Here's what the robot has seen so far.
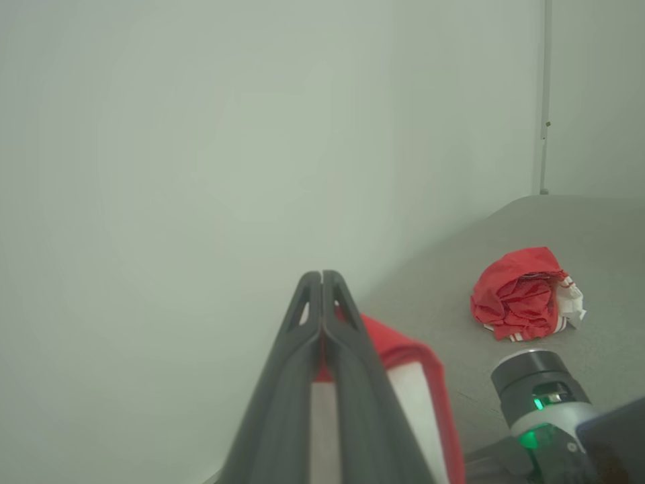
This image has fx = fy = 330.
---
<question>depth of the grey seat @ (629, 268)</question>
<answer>roughly 63.5 cm</answer>
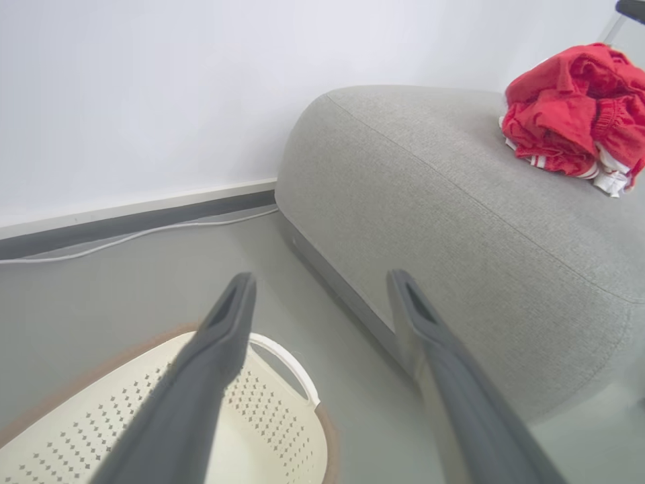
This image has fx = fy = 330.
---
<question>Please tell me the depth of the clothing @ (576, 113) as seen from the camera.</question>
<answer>roughly 38.0 cm</answer>
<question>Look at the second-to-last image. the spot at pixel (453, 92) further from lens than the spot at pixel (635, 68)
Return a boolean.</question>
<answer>false</answer>
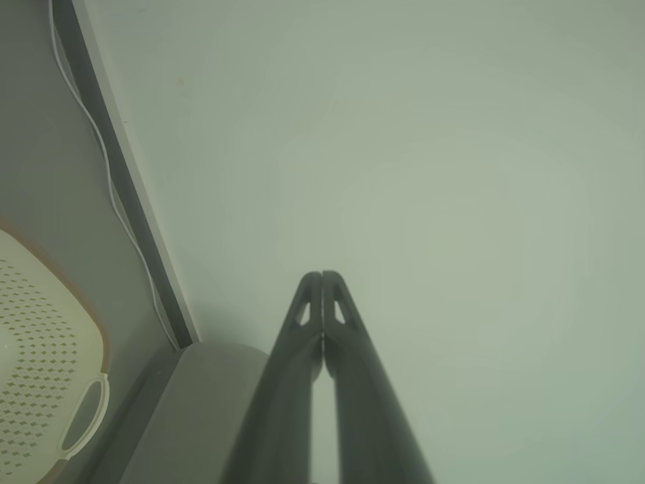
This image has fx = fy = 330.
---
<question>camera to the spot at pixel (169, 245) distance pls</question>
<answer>roughly 83.6 cm</answer>
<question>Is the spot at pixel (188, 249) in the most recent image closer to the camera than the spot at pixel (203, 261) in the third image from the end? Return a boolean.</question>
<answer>false</answer>
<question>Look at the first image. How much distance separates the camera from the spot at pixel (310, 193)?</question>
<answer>roughly 76.4 cm</answer>
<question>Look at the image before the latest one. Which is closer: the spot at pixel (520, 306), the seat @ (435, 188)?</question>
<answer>the spot at pixel (520, 306)</answer>
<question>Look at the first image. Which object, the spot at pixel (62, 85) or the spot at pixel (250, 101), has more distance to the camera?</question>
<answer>the spot at pixel (250, 101)</answer>
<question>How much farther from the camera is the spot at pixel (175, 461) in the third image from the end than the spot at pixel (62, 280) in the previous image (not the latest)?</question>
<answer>12.2 cm</answer>
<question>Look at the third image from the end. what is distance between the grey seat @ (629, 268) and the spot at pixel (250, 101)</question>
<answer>roughly 83.9 cm</answer>
